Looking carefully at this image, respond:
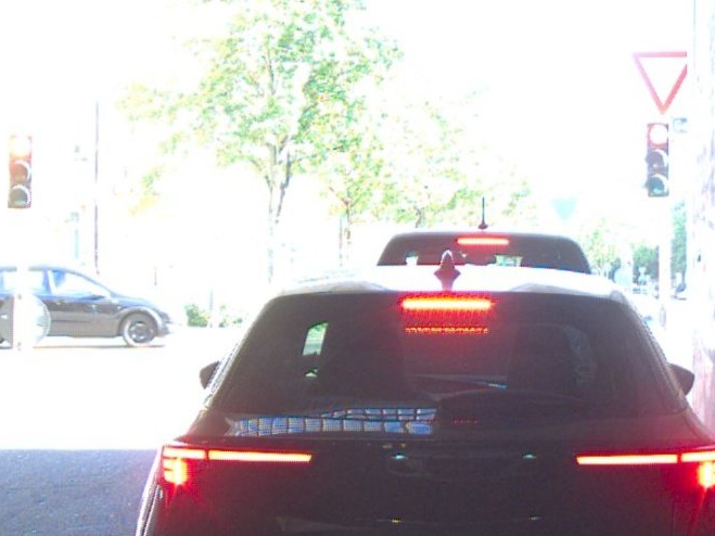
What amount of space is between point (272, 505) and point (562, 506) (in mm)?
770

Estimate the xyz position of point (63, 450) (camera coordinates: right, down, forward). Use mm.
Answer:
(-2532, 1511, 15508)

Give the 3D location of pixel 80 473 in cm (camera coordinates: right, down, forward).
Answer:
(-210, 150, 1367)

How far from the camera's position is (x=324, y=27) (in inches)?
2416

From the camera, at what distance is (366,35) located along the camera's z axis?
5791 centimetres

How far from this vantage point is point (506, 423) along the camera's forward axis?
4.65m

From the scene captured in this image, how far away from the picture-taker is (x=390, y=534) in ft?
15.1

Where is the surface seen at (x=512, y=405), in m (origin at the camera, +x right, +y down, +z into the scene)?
(0.41, 0.35, 4.63)

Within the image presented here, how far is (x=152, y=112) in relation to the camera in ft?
185

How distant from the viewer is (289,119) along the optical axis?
54011 mm

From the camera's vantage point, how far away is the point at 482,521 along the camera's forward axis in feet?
15.1

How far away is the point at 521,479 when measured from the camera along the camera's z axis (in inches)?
181

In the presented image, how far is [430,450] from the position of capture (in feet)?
14.9

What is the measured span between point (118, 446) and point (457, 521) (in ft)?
38.1
